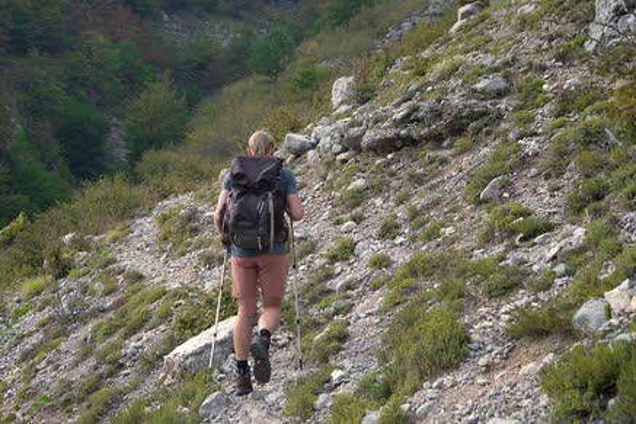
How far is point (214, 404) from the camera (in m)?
6.85
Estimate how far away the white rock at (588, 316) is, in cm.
520.3
